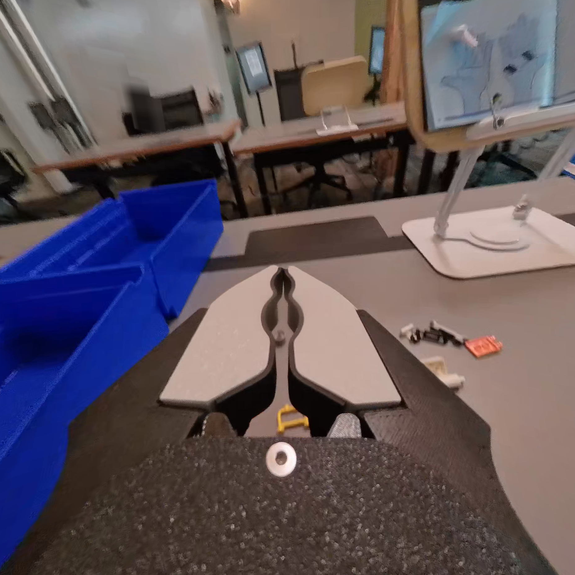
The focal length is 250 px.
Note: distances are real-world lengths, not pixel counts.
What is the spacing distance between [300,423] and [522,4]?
1.421 feet

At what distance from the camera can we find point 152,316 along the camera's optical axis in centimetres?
28.8

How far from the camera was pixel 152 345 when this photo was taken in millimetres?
288

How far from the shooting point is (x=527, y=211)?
393 mm

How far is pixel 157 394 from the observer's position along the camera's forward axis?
2.52 inches

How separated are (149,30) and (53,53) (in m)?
1.36

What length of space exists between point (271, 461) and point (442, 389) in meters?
0.05

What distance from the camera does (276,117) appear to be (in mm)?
4863

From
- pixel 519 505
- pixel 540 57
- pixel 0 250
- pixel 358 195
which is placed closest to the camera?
pixel 519 505

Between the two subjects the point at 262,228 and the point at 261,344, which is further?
the point at 262,228

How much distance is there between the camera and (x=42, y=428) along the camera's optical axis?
0.513 ft

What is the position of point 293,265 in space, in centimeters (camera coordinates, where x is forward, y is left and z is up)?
(41.0, -1.0, 3.7)

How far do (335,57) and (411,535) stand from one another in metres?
5.84

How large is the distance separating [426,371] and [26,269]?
18.91 inches

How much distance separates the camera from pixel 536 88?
247mm

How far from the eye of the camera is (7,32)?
3.09 meters

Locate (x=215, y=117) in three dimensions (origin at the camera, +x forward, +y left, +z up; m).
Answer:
(3.807, 1.102, 2.600)

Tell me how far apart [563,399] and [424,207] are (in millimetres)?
385

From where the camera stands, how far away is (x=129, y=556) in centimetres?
3.8

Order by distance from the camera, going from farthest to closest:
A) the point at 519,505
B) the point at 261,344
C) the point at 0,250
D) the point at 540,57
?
the point at 0,250 → the point at 540,57 → the point at 519,505 → the point at 261,344

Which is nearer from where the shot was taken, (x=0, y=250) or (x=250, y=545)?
(x=250, y=545)

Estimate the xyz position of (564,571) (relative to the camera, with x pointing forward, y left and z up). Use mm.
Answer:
(143, -156, -160)

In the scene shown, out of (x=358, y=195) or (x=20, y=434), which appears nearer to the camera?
(x=20, y=434)
